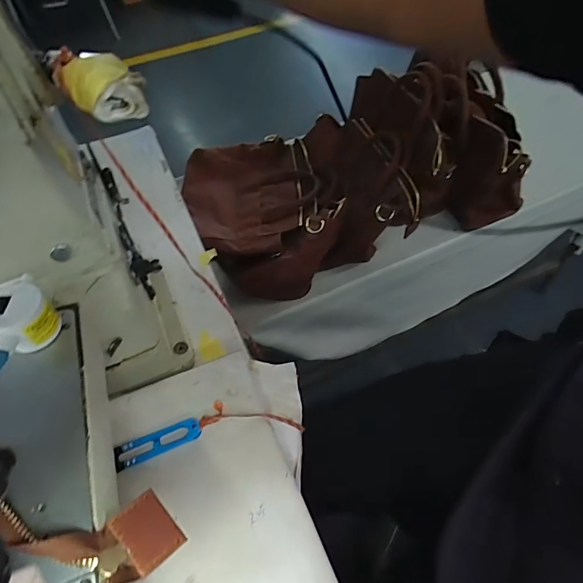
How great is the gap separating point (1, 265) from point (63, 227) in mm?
49

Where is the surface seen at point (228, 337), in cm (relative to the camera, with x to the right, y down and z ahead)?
(-6.9, 5.1, 46.6)

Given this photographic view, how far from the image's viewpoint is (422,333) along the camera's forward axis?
4.567ft

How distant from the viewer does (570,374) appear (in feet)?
1.52

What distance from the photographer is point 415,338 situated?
4.560ft

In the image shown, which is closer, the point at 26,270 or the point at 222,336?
the point at 26,270

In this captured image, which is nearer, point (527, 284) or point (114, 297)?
point (114, 297)

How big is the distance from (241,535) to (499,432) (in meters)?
0.31

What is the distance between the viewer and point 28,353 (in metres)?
0.28

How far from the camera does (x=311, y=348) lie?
834mm

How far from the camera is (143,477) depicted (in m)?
0.36

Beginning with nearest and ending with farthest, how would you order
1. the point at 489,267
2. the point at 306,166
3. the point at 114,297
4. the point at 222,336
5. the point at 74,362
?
the point at 74,362, the point at 114,297, the point at 222,336, the point at 306,166, the point at 489,267

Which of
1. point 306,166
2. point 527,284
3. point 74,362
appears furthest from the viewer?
point 527,284

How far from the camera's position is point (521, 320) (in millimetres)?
1399

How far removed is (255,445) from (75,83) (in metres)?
0.30

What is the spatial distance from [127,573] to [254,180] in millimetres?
724

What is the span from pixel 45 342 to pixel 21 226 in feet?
0.26

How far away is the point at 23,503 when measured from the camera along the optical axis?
0.22 metres

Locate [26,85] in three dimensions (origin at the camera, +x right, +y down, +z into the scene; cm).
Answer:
(-15.9, -12.4, 25.4)

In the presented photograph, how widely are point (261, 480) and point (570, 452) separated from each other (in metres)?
0.30

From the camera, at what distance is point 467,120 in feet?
2.28

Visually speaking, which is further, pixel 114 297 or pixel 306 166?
pixel 306 166

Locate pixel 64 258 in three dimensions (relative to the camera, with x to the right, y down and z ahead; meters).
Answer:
(-0.165, -0.024, 0.308)
